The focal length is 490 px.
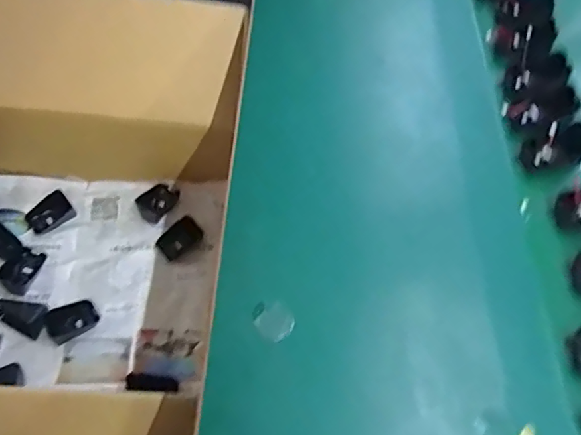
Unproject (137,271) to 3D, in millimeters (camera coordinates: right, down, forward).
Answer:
(-229, 81, 726)

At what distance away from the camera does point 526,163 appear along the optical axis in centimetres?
54.0

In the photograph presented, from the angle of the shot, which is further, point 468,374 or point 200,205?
point 200,205

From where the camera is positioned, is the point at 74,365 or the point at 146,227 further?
the point at 146,227

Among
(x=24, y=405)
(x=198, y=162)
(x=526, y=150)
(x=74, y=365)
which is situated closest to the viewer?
(x=24, y=405)

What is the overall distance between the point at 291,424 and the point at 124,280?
1.367 ft

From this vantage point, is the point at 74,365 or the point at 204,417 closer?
the point at 204,417

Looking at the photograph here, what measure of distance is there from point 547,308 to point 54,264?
0.653m

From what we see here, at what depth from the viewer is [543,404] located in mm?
406

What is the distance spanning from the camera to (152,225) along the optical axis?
75.7 cm

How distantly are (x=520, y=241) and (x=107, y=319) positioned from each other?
541 mm

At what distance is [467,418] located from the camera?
39.7cm

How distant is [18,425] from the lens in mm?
476

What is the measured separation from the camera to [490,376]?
420 millimetres

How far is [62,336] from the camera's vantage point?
0.667 metres

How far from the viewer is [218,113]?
69.1cm

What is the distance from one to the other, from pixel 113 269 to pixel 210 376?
1.265 ft

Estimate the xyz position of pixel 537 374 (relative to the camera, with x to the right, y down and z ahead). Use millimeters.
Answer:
(212, 135, 422)

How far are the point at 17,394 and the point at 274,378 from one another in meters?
0.276

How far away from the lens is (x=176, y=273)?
0.722m

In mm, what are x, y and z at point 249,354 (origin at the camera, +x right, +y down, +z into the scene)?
(-35, 116, 413)

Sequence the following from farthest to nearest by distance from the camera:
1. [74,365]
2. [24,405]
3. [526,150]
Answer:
[74,365]
[526,150]
[24,405]

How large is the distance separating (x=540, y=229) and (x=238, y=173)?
0.316 metres
